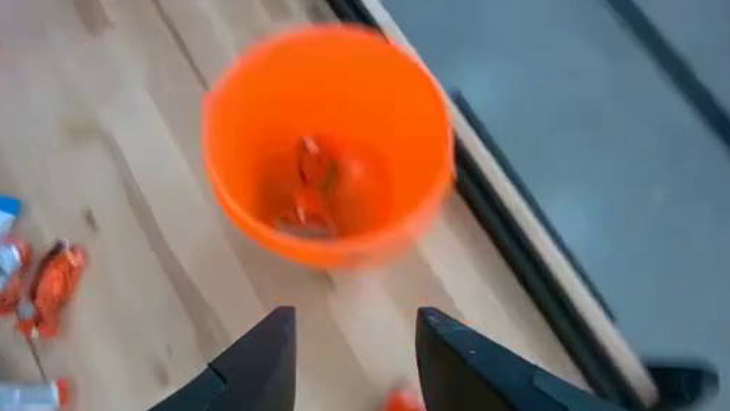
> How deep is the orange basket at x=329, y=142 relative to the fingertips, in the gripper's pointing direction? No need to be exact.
0.30 m
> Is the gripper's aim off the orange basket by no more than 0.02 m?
yes
